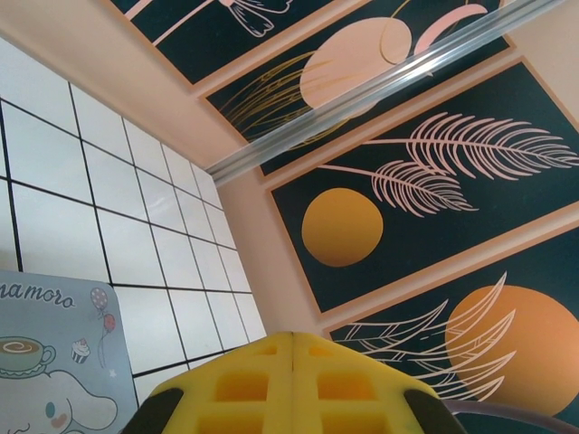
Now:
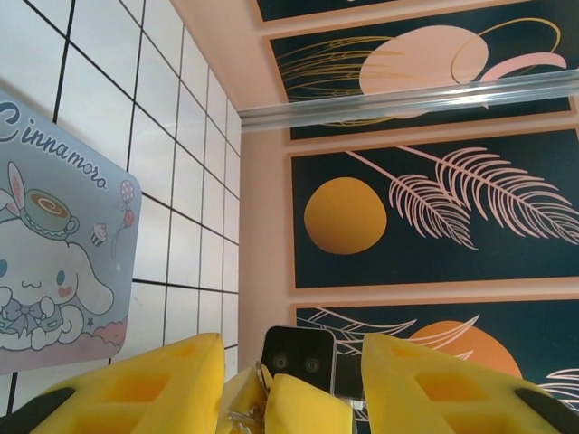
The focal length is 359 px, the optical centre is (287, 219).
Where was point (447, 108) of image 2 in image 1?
[396, 90]
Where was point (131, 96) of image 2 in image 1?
[90, 202]
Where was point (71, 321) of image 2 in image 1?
out of view
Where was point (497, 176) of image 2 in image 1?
[467, 134]
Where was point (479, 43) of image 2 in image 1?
[395, 24]
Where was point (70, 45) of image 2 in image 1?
[13, 184]
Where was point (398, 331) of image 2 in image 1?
[435, 317]
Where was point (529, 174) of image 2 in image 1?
[497, 120]
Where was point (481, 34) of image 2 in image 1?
[394, 15]
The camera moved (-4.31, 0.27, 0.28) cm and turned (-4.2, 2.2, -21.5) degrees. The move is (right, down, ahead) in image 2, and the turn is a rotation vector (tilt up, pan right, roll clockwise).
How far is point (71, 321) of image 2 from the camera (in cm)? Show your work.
Match in image 1: out of view, so can't triangulate
Depth by eye ~ 20.1 cm
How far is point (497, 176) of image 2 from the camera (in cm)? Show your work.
Match in image 1: (467, 134)
Lens distortion: small
With the camera's turn undone = (467, 134) rotated by (4.2, -2.2, 21.5) degrees = (476, 178)
Shift in x = 476 - 497 = -21 px
Pixels from centre = 476 - 287 = 189 px
Depth = (focal length * move right - pixels from centre * move ahead) / shift = (359 * (-4.31) - 189 * 0.28) / (-21) = (-1547.29 - 52.92) / (-21) = -1600.21 / (-21) = 76.2 cm
